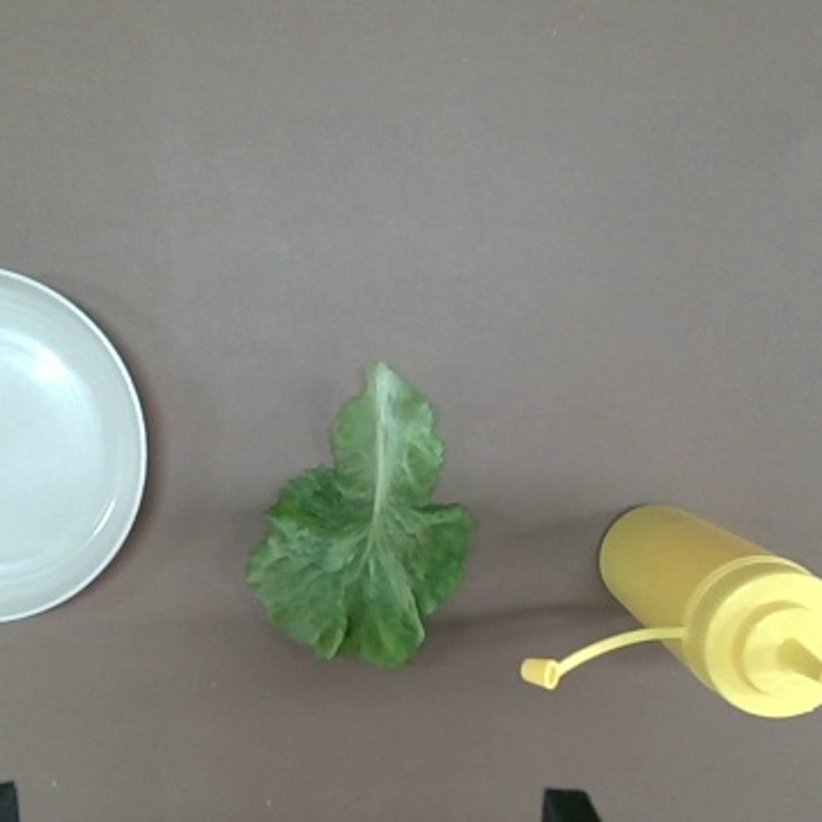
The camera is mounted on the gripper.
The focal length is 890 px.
Operator: If the image were mirrored left-to-right, which side would the yellow squeeze bottle located at [758, 627] be on relative to the green lettuce leaf located at [354, 563], left or right?
Robot: Left.
Operator: Which way does the yellow squeeze bottle located at [758, 627] slide in the picture if it's pulled toward the green lettuce leaf located at [354, 563], right or left?
Robot: Left.
